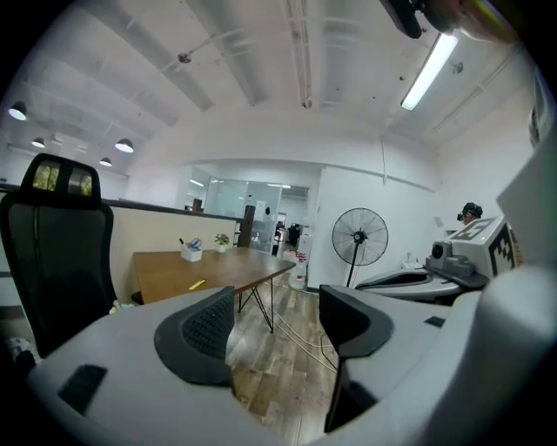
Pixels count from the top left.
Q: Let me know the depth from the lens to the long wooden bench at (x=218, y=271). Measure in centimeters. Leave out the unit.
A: 65.5
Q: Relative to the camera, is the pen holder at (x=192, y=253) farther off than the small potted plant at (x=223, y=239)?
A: No.
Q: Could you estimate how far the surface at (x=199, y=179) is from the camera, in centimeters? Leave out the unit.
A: 406.0
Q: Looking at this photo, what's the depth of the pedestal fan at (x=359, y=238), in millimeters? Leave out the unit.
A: 1591
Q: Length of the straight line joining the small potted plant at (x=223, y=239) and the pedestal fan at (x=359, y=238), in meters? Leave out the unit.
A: 1.624
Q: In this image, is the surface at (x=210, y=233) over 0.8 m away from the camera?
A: Yes.
